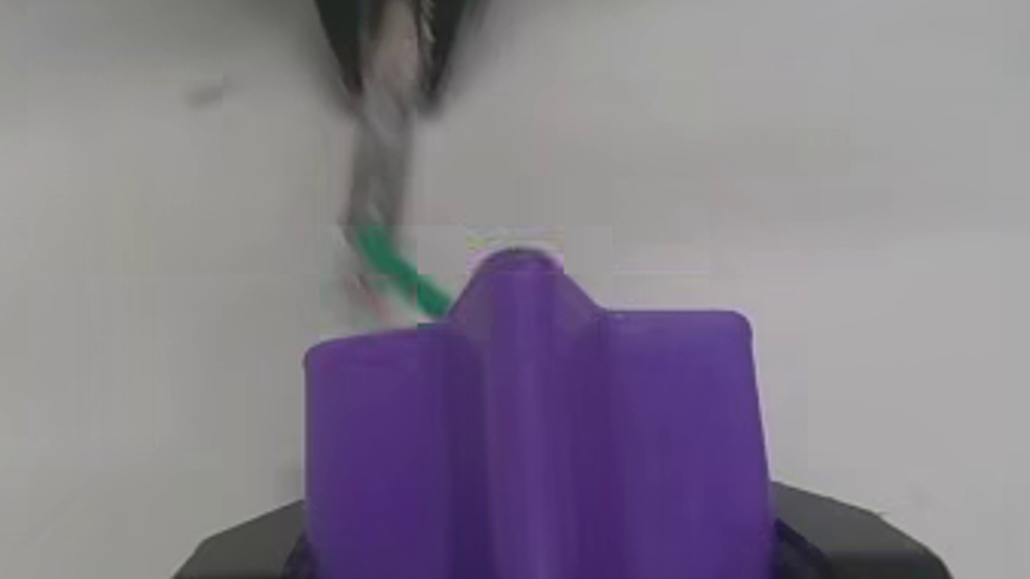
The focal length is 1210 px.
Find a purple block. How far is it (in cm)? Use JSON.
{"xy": [543, 519], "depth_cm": 7.3}
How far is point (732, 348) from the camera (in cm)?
8.5
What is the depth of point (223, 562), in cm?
8.1
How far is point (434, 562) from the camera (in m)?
0.078
